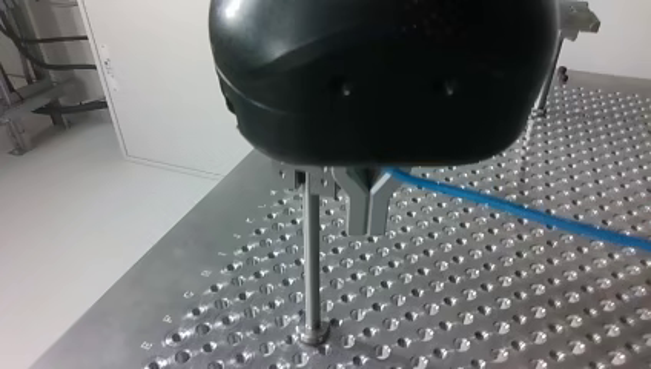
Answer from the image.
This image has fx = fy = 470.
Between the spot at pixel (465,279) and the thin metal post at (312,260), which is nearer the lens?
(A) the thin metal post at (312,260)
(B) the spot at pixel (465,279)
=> A
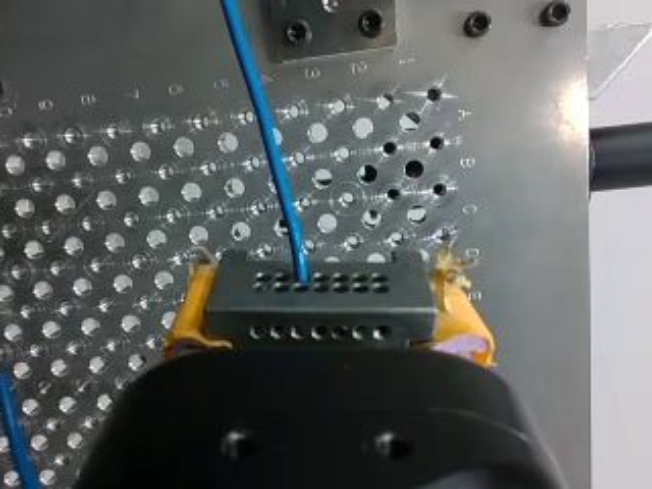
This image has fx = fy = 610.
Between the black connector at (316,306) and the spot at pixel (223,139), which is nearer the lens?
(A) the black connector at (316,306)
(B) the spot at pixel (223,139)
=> A
